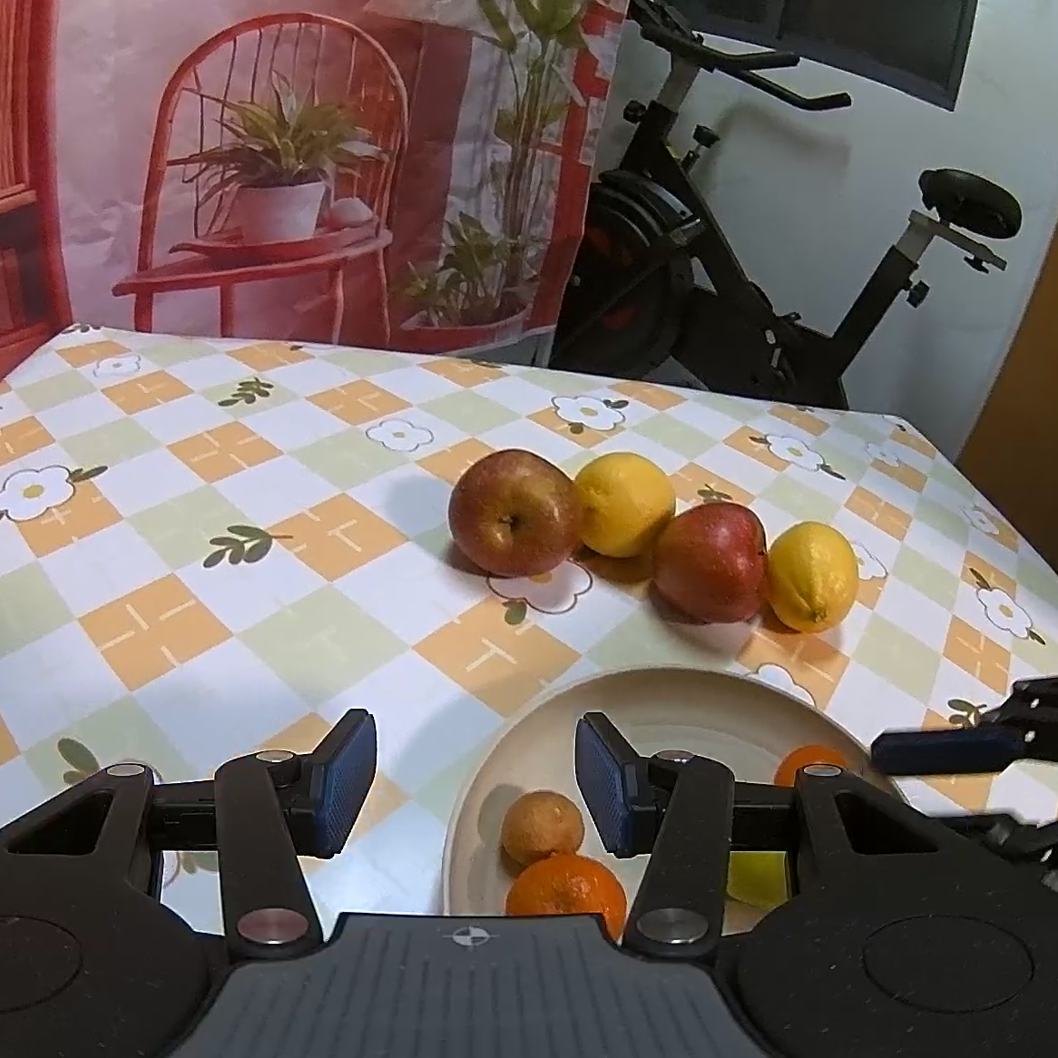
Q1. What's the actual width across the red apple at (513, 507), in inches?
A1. 2.5 inches

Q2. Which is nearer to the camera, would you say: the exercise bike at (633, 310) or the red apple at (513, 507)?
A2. The red apple

